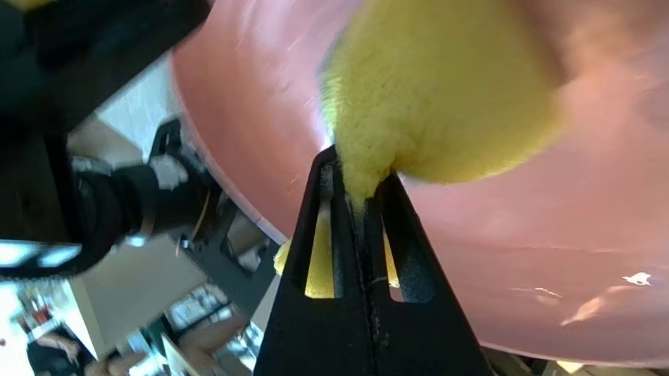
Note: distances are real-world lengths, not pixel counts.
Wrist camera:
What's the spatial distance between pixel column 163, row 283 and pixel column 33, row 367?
Around 211.6 cm

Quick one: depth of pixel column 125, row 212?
Around 42.3 cm

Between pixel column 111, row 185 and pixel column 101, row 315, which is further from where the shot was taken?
Pixel column 101, row 315

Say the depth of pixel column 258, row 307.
Around 48.3 cm

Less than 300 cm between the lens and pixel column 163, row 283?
Yes

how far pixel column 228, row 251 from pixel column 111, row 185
Around 14.6 cm

